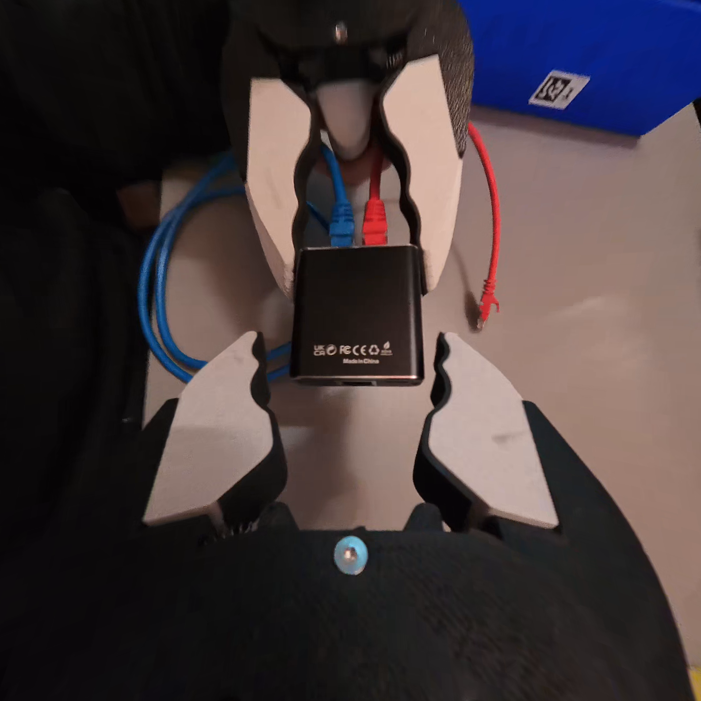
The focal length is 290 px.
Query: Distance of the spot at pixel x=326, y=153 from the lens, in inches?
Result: Roughly 6.0 inches.
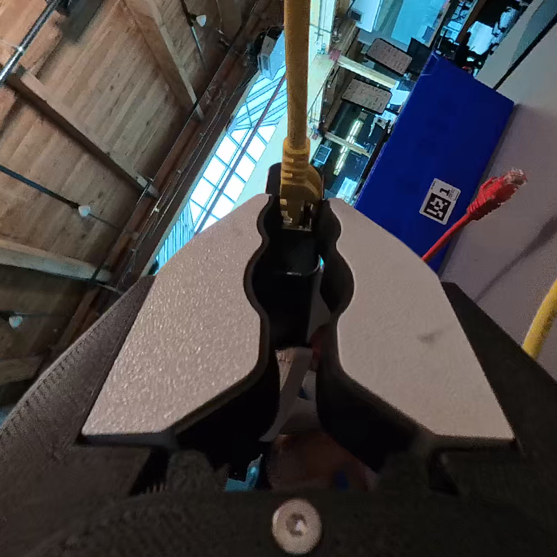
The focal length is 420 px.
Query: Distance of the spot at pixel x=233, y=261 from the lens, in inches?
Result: Roughly 4.0 inches.
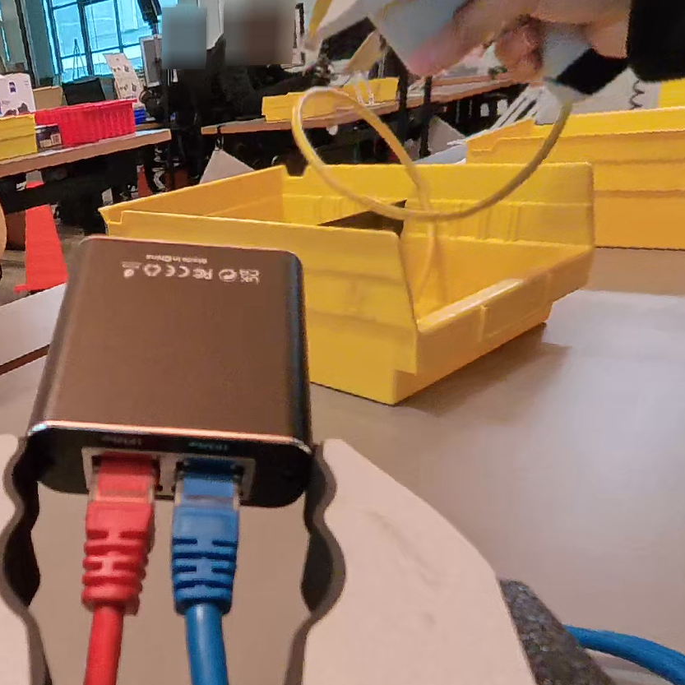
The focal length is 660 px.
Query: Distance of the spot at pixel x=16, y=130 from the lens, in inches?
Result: Roughly 76.7 inches.
